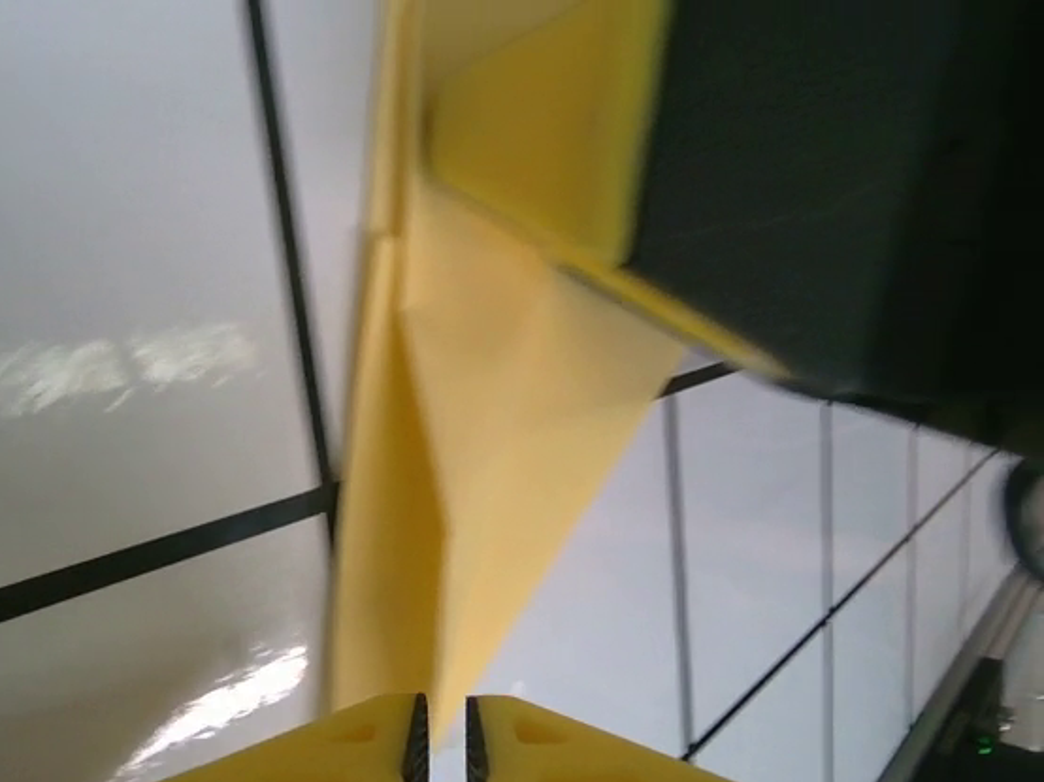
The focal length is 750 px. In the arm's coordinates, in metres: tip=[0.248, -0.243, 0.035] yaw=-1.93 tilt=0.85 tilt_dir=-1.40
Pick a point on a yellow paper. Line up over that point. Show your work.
Yellow paper: pixel (470, 434)
Where the gripper would land: (313, 668)
Error right in the picture ~ 0.033 m
Error up in the picture ~ 0.036 m
Picture right, in the arm's axes = (cos(yaw), sin(yaw)) = (cos(-1.93), sin(-1.93)) = (-0.352, -0.936)
Picture up, in the arm's axes = (-sin(yaw), cos(yaw)) = (0.936, -0.352)
Move = error right * picture right + error up * picture up = 0.033 * (-0.352, -0.936) + 0.036 * (0.936, -0.352) = (0.022, -0.044) m
New position = tip + move = (0.248, -0.243) + (0.022, -0.044) = (0.270, -0.287) m
Distance to move = sqrt(0.022**2 + (-0.044)**2) = 0.049 m
Lined up before the move (within 0.02 m)? 0.049 >= 0.02, so no
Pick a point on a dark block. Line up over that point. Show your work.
Dark block: pixel (837, 170)
Where the gripper would land: (313, 668)
Error right in the picture ~ 0.029 m
Error up in the picture ~ 0.068 m
Picture right, in the arm's axes = (cos(yaw), sin(yaw)) = (cos(-1.93), sin(-1.93)) = (-0.352, -0.936)
Picture up, in the arm's axes = (-sin(yaw), cos(yaw)) = (0.936, -0.352)
Move = error right * picture right + error up * picture up = 0.029 * (-0.352, -0.936) + 0.068 * (0.936, -0.352) = (0.053, -0.051) m
New position = tip + move = (0.248, -0.243) + (0.053, -0.051) = (0.301, -0.294) m
Distance to move = sqrt(0.053**2 + (-0.051)**2) = 0.074 m
Lined up before the move (within 0.02 m)? 0.074 >= 0.02, so no
